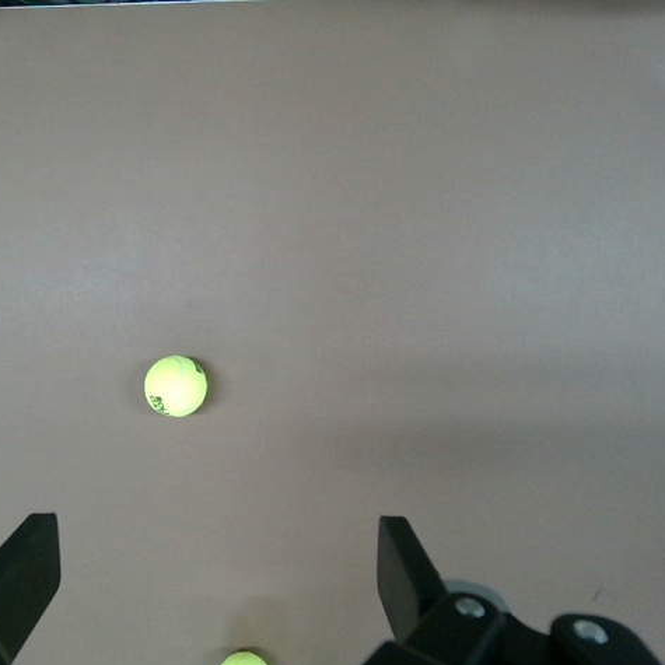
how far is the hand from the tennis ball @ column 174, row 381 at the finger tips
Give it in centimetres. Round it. 43 cm
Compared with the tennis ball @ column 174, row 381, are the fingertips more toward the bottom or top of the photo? bottom
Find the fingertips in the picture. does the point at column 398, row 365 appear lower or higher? higher
